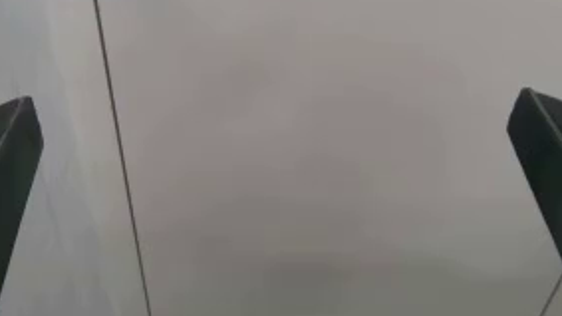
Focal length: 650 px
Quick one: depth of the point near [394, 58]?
60.5cm
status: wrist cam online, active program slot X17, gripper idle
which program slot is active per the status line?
The active program slot is X17.
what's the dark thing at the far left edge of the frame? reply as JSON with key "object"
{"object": "gripper finger"}
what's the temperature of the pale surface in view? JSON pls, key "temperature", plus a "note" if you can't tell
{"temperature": null, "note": "can't tell the surface temperature from a photo"}
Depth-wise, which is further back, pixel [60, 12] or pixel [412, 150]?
Pixel [412, 150]
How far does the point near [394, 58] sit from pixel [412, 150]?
12.6cm
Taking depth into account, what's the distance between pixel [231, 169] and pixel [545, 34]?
32.8cm
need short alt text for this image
A plain, pale greyish surface crossed by a thin dark line, seen from a gripper camera.
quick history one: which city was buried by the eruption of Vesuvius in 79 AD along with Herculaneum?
Pompeii was buried along with Herculaneum in 79 AD.
